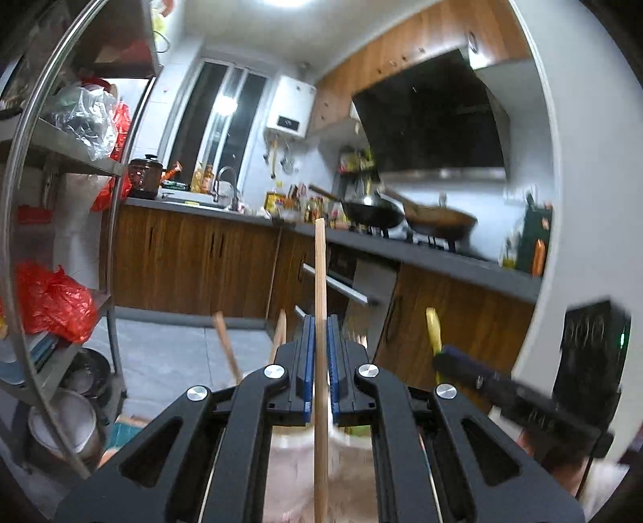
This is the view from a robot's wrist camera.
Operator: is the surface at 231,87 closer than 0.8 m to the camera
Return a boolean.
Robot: False
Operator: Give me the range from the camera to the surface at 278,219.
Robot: 1.51 m
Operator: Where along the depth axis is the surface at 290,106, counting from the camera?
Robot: 1.78 m
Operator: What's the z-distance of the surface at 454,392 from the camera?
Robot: 0.06 m
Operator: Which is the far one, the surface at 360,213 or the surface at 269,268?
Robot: The surface at 269,268
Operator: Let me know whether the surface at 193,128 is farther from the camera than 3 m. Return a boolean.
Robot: False
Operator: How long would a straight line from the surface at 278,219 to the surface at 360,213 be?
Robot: 0.55 m
